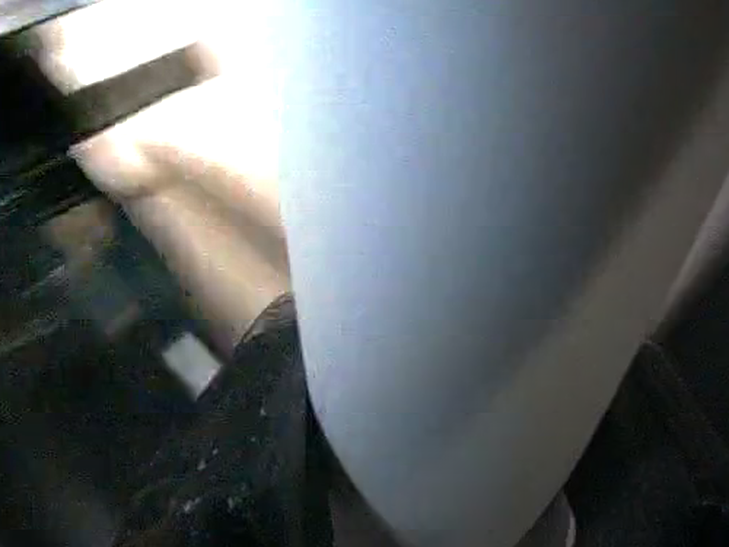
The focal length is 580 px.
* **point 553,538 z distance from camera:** 8.7cm.
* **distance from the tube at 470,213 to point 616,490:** 5.1cm.
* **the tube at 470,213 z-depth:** 4.4cm.
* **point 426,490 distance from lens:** 6.9cm.
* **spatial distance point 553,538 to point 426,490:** 3.2cm.
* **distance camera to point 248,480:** 6.1cm.
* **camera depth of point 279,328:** 8.3cm.
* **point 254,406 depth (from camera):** 7.0cm.
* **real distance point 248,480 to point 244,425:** 0.8cm.
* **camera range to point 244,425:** 6.7cm.
